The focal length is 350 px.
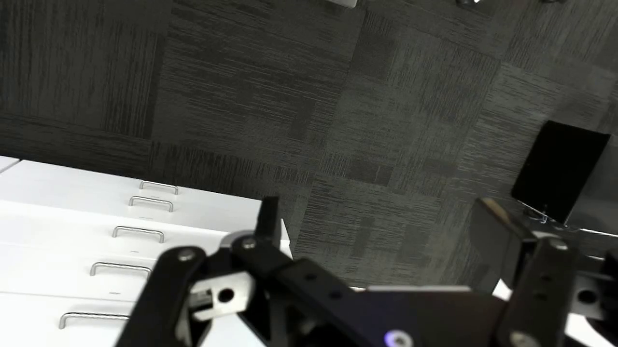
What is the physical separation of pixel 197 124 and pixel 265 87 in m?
0.310

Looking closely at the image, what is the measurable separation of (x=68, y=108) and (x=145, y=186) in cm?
41.7

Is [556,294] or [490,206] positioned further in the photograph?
[490,206]

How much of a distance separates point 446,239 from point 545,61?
977 millimetres

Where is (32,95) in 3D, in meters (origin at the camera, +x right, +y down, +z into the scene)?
(-0.998, -0.283, 1.269)

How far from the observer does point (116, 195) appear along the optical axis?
1135 millimetres

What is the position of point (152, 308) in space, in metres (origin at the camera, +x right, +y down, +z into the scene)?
(-0.038, 0.033, 0.086)

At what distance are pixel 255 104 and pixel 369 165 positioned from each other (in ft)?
1.919

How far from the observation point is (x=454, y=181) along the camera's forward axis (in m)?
1.767

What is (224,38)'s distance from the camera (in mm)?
1339

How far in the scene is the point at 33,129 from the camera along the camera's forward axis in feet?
4.278

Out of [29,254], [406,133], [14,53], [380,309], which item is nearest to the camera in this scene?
[380,309]

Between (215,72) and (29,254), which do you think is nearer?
(29,254)

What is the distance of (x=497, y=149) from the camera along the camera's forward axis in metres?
1.756

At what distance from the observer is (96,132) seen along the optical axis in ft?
4.445

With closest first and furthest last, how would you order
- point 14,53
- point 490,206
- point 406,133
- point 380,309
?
point 380,309 < point 490,206 < point 14,53 < point 406,133

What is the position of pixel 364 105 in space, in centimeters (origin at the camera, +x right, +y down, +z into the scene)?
(23.0, -30.1, 153.4)

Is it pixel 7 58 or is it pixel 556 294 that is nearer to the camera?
pixel 556 294

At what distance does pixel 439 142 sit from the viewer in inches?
65.77

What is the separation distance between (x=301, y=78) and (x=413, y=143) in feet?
1.981

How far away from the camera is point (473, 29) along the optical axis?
1520mm

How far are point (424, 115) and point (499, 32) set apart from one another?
0.475 meters

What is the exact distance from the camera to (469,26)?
151.1 cm
